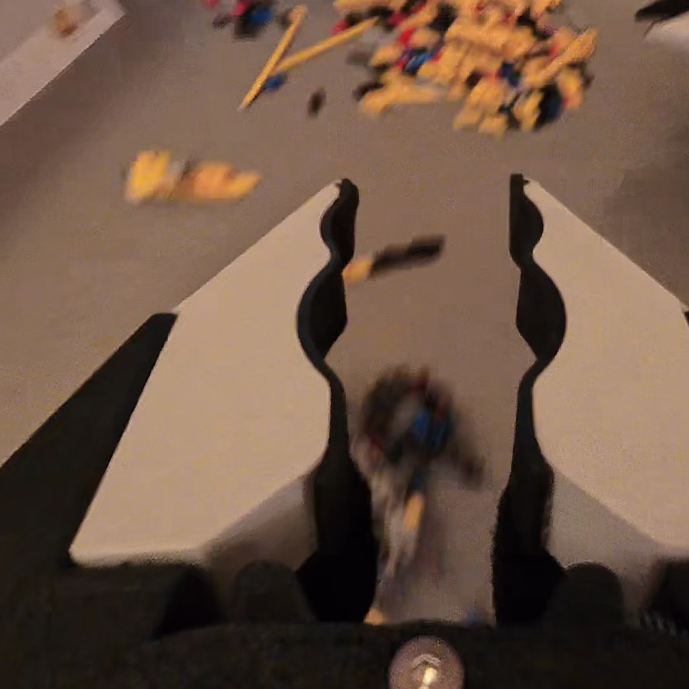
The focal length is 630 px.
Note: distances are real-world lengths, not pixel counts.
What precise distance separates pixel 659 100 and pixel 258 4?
29.5 cm

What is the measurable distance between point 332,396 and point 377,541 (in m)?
0.197

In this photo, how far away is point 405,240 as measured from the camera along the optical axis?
354 millimetres

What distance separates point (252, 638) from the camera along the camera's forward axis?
58 mm

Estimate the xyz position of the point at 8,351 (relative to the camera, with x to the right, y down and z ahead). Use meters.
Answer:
(-0.153, 0.000, 0.324)

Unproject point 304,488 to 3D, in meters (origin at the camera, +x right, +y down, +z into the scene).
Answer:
(-0.004, 0.015, 0.073)

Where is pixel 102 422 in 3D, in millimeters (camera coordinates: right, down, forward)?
(-28, 9, 84)

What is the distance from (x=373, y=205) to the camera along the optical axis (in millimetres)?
362

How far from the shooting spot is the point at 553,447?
73 millimetres

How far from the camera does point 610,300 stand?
0.300 ft

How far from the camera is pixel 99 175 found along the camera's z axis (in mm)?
364

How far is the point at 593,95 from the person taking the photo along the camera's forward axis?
405 mm

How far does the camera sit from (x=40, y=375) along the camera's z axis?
12.59 inches

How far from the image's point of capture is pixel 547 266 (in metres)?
0.099
